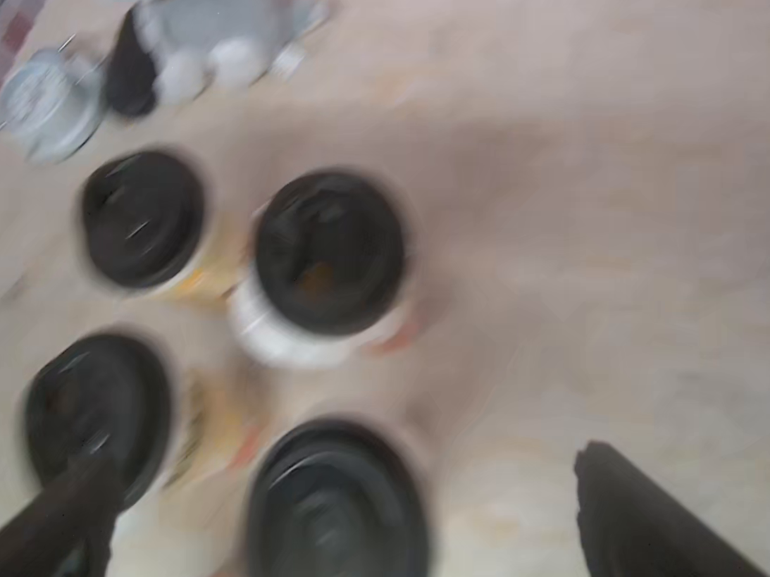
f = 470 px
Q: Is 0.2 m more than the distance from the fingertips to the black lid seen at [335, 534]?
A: yep
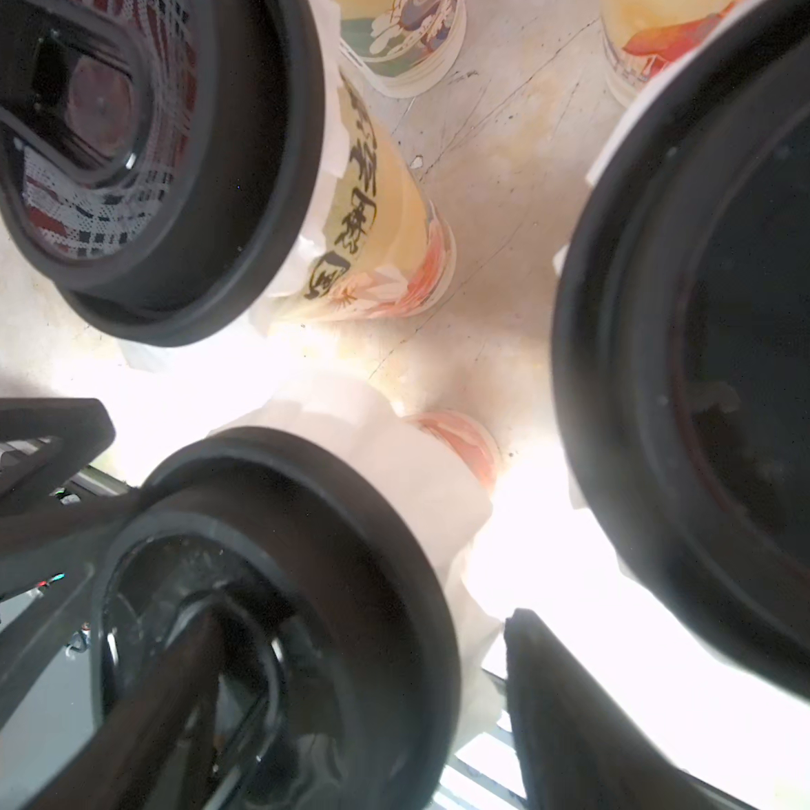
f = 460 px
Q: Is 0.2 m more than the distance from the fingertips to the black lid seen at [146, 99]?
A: yep
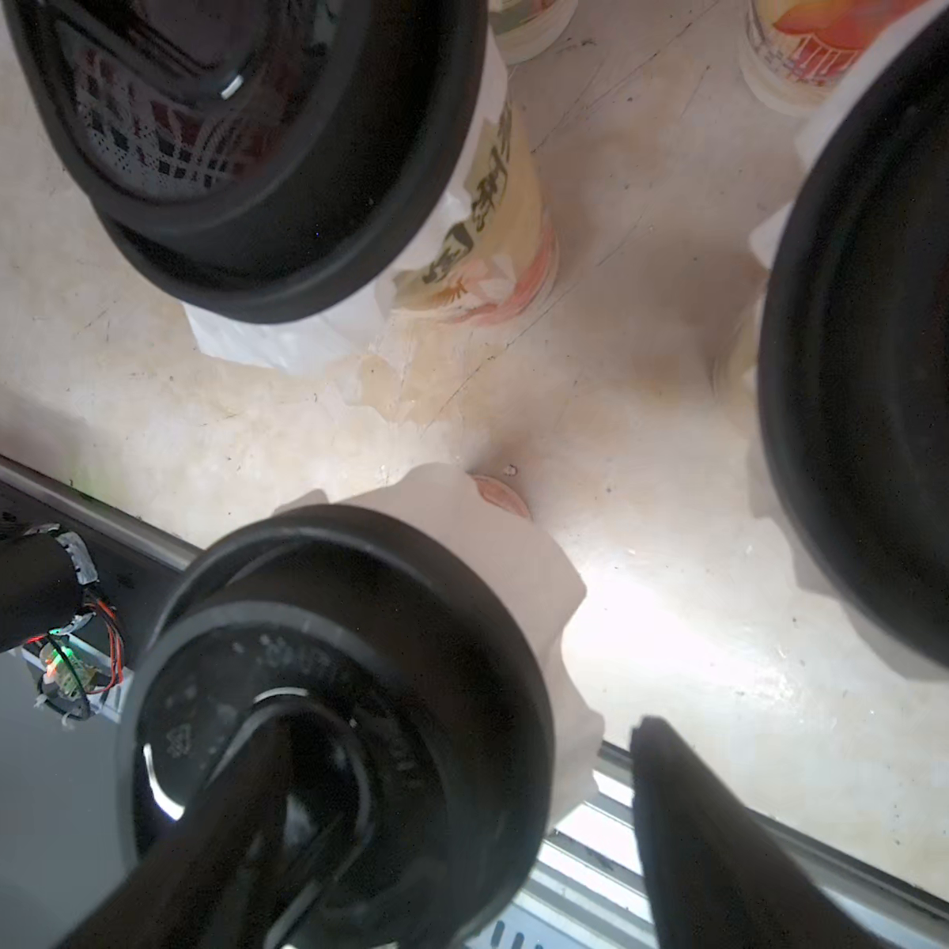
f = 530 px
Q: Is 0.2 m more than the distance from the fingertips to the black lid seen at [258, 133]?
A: yep
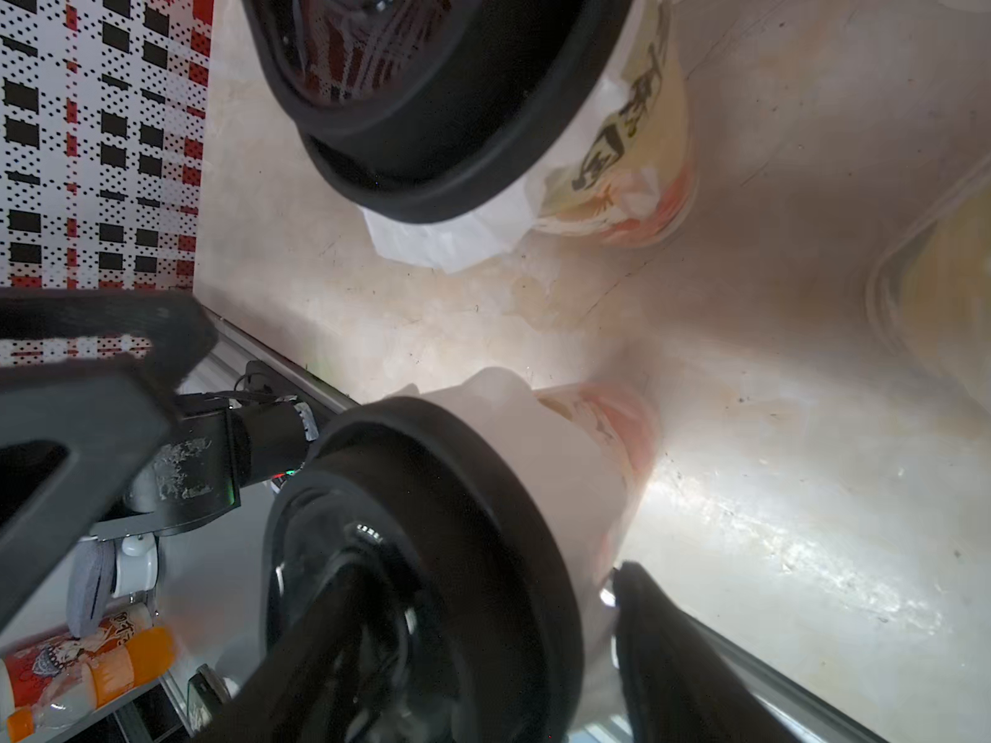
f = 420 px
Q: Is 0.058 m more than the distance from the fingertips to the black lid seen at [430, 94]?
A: nope
